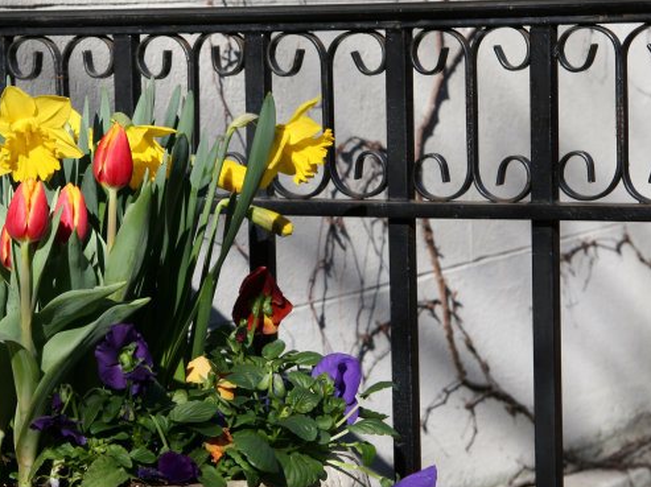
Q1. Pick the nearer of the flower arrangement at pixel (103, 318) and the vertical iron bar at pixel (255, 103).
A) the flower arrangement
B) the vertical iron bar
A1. A) the flower arrangement

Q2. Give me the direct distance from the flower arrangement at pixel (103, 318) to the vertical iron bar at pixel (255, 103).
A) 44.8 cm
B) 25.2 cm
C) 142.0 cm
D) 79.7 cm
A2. A) 44.8 cm

